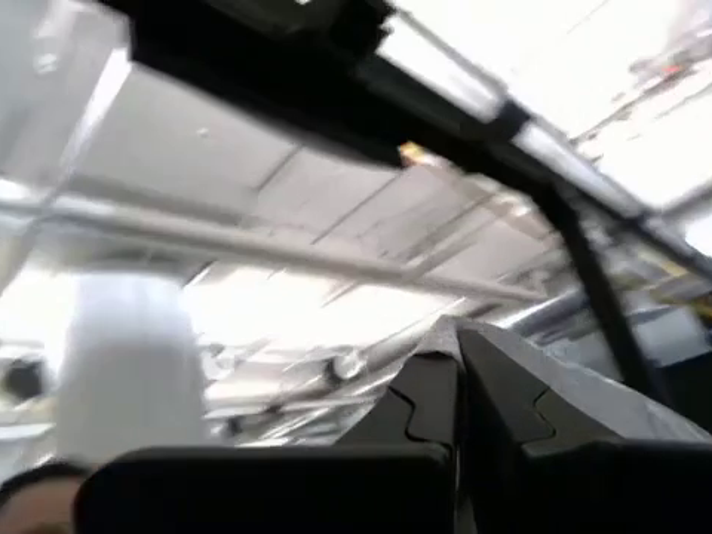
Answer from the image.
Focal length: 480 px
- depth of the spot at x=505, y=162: 473 mm.
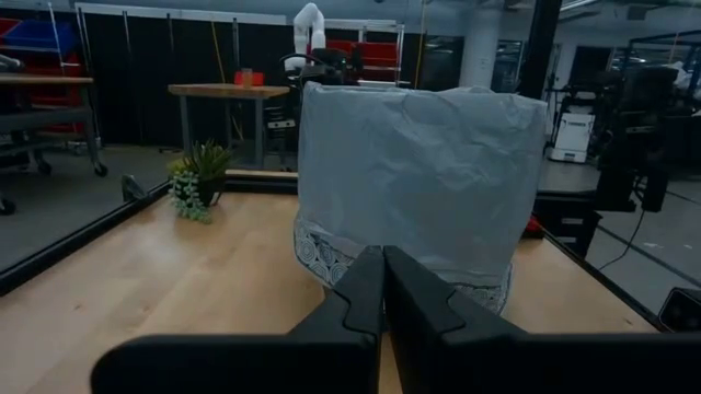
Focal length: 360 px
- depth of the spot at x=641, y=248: 2555 mm.
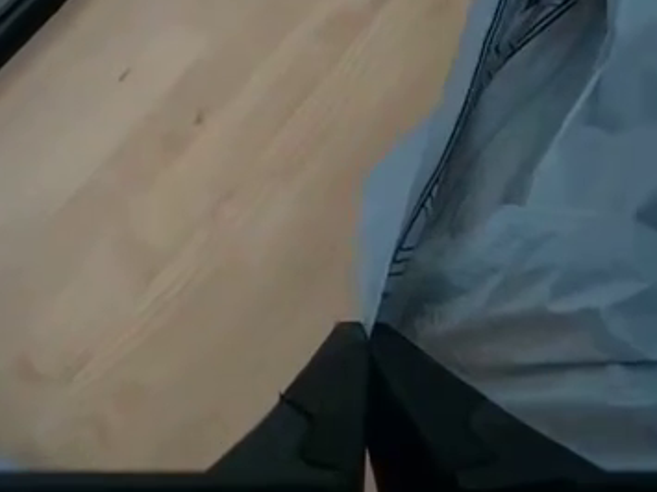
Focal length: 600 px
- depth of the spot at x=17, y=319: 366 mm.
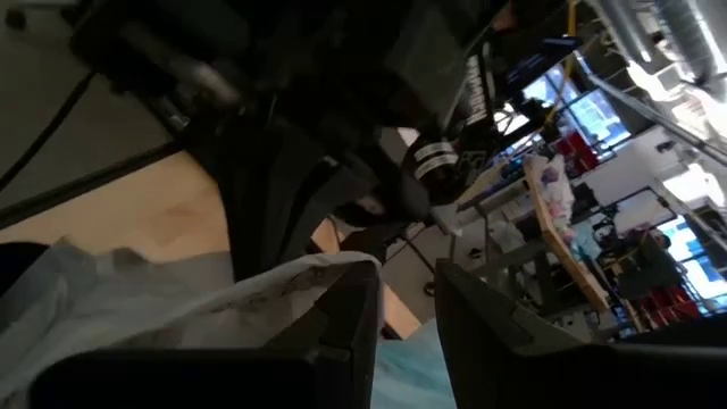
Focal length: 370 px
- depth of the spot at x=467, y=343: 74 mm.
